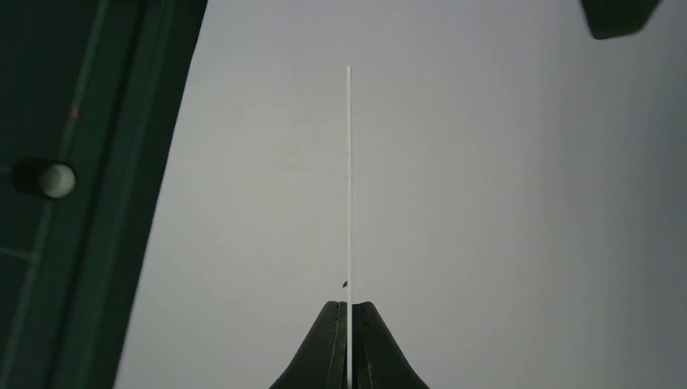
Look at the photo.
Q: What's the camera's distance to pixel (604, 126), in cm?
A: 53.4 cm
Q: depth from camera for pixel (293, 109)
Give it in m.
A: 0.612 m
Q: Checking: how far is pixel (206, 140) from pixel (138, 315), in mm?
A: 328 mm
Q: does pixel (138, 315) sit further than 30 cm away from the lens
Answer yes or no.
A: yes
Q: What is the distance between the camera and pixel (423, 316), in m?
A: 0.542 m
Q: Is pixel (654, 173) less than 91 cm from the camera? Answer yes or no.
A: yes
